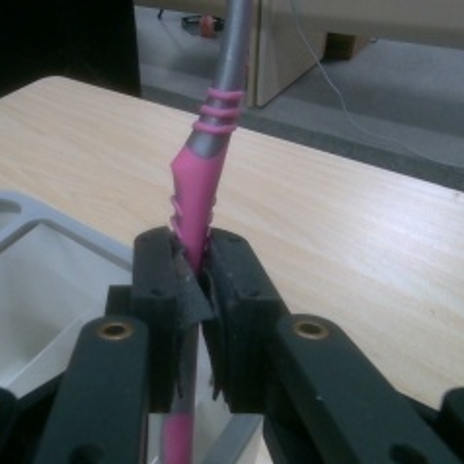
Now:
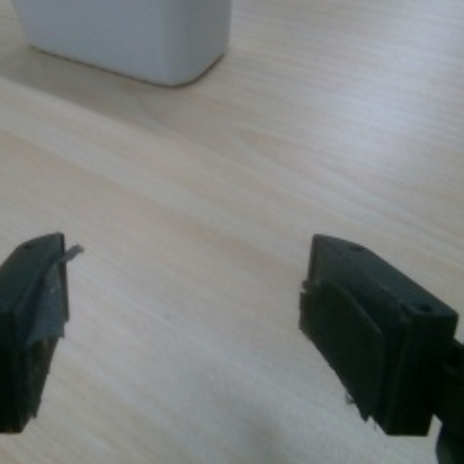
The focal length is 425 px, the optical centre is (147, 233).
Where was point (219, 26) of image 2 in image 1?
out of view
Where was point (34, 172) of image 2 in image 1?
out of view
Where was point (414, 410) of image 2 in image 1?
on the gripper
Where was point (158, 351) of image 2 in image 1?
out of view
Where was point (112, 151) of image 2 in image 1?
out of view
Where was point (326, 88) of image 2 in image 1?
out of view
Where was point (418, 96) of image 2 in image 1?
out of view
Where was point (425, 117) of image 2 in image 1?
out of view
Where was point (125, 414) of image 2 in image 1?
out of view
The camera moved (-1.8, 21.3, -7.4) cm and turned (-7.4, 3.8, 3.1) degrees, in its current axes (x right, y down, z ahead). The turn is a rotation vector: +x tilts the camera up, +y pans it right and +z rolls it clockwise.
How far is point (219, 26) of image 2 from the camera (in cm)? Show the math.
Same point in image 1: out of view, so can't triangulate
Depth ~ 25.3 cm
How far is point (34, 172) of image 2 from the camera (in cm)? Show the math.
Same point in image 1: out of view, so can't triangulate
Depth ~ 22.6 cm
